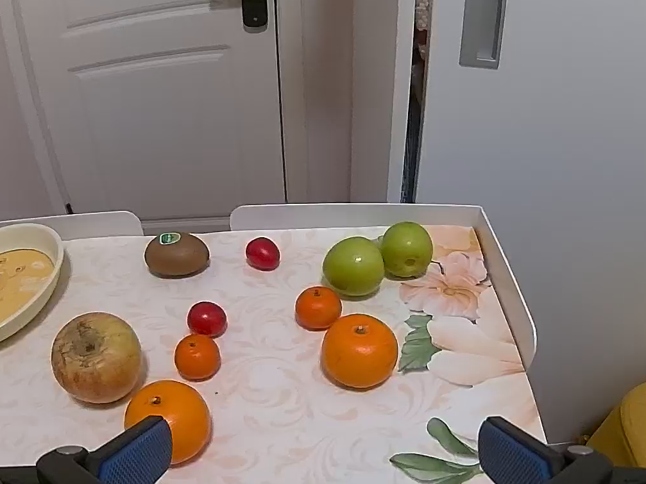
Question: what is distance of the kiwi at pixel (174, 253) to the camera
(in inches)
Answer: ~17.3 in

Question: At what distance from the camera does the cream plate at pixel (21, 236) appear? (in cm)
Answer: ~48.3 cm

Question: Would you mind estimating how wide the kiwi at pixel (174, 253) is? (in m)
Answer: ~0.044 m

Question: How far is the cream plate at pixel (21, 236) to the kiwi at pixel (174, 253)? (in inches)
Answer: ~8.8 in

